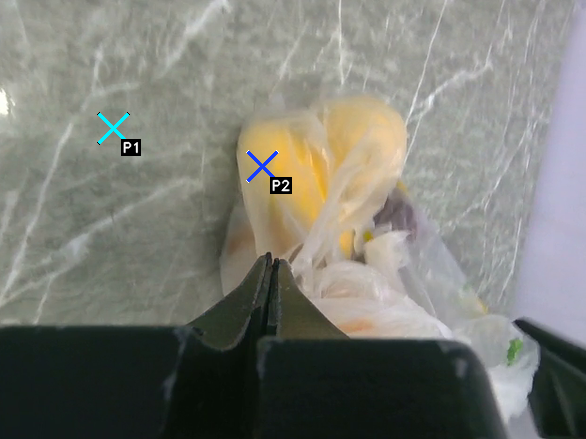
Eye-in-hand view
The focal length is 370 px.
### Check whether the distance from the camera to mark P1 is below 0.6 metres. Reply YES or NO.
YES.

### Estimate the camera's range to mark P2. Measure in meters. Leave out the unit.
0.259

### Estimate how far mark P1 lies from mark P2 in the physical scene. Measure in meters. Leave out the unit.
0.098

